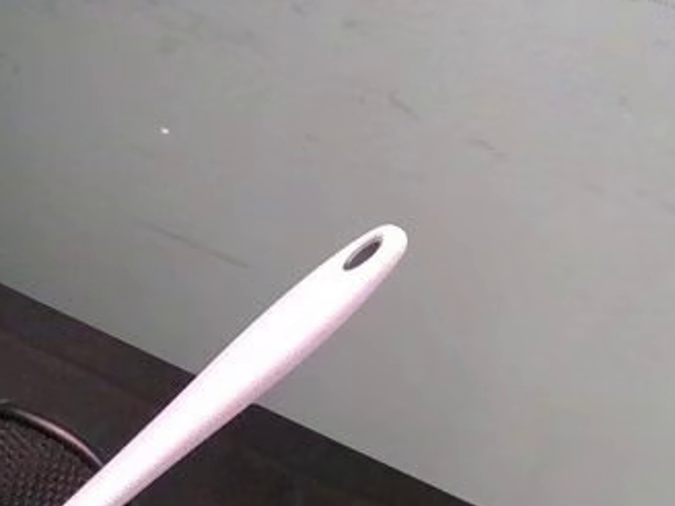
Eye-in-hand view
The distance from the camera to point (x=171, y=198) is 76cm.
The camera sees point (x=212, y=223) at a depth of 76cm.
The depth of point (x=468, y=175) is 69cm.
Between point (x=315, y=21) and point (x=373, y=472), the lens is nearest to point (x=373, y=472).
